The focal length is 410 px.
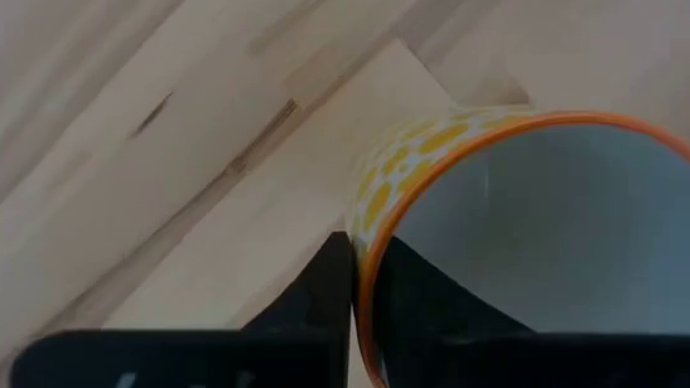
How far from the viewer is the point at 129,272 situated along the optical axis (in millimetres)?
191

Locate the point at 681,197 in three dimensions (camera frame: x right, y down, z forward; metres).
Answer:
(0.076, 0.001, 0.095)

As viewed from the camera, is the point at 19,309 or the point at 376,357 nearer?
the point at 376,357

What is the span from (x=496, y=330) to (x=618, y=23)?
0.607 feet

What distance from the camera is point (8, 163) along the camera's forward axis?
17.4 cm

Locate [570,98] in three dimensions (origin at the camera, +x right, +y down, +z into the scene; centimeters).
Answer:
(10.4, -4.4, 18.9)

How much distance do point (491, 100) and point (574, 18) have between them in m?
0.050

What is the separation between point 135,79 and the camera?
171 millimetres

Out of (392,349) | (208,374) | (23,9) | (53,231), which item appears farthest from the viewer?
(53,231)

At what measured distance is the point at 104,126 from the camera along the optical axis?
0.572ft

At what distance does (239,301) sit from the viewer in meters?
0.200

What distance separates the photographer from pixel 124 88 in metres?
0.171

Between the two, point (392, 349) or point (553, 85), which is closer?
point (392, 349)

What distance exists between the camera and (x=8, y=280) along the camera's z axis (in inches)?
7.35

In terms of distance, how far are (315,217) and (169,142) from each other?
0.243 ft

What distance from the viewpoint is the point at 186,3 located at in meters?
0.166

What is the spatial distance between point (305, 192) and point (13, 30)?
140mm

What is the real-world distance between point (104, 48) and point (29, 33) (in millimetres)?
30

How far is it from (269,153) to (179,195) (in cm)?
4.6

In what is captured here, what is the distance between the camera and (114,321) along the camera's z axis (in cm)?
19.6

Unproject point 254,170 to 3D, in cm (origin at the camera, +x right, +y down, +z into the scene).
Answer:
(-4.2, -1.1, 18.5)

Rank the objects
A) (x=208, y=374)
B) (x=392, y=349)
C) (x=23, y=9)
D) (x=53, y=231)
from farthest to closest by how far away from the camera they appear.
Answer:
1. (x=53, y=231)
2. (x=23, y=9)
3. (x=392, y=349)
4. (x=208, y=374)
